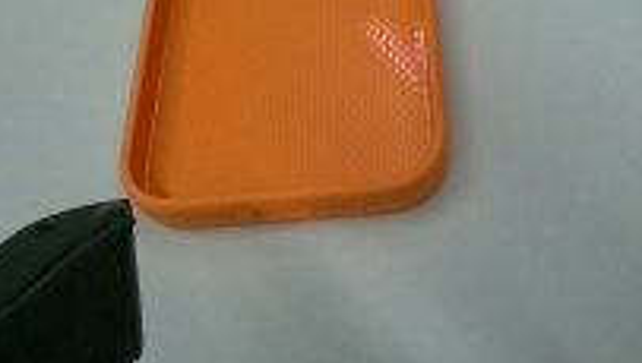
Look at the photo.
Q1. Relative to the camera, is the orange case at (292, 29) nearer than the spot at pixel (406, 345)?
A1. no

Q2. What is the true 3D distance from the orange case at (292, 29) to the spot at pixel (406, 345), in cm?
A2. 9.1 centimetres

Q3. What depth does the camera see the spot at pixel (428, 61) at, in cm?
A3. 16.7 centimetres

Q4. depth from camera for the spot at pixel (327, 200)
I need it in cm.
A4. 15.3 centimetres

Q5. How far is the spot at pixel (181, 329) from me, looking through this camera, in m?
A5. 0.153 metres

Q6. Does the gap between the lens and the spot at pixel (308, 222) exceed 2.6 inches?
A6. yes

